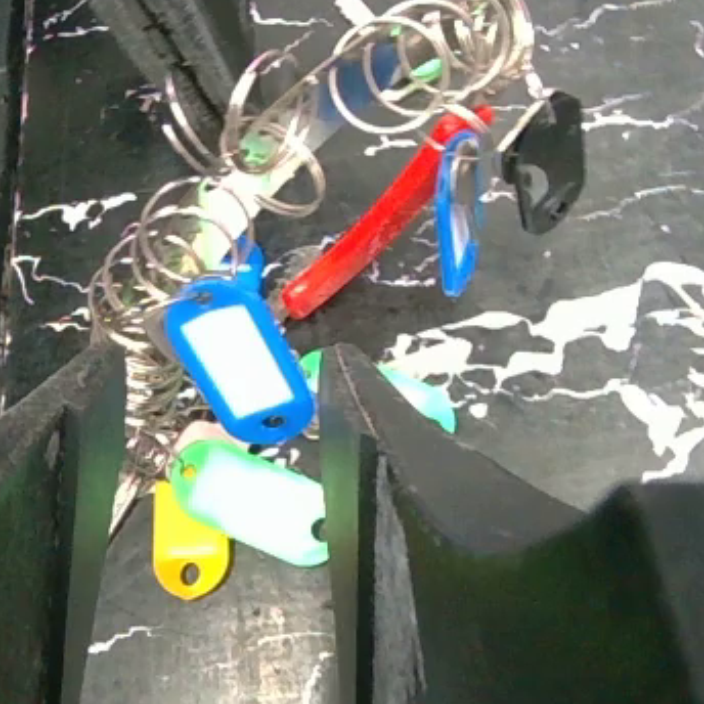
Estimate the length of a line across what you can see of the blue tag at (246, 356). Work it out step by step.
Real span ≈ 2.3 cm
Edges: (199, 388), (283, 333)
Span in pixels = √((283 − 199)² + (388 − 333)²) = 100 px
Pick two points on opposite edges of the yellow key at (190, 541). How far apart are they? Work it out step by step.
Real span ≈ 2.1 cm
Edges: (154, 541), (230, 541)
Span in pixels = 230 − 154 = 76 px
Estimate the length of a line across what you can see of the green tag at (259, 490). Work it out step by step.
Real span ≈ 2.1 cm
Edges: (238, 539), (271, 464)
Span in pixels = √((271 − 238)² + (539 − 464)²) = 82 px
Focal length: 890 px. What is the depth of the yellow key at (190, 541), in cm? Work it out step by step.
Distance = focal length × real span ÷ span in pixels = 890 × 2.1 ÷ 76 = 24.6 cm
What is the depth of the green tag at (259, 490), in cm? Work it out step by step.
Distance = focal length × real span ÷ span in pixels = 890 × 2.1 ÷ 82 = 22.8 cm
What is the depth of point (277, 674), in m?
0.227
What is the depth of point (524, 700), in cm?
5.2
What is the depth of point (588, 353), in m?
0.243
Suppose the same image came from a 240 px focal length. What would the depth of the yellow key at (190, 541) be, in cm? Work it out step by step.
Distance = focal length × real span ÷ span in pixels = 240 × 2.1 ÷ 76 = 6.6 cm
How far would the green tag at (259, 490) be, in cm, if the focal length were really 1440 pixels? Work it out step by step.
Distance = focal length × real span ÷ span in pixels = 1440 × 2.1 ÷ 82 = 36.9 cm
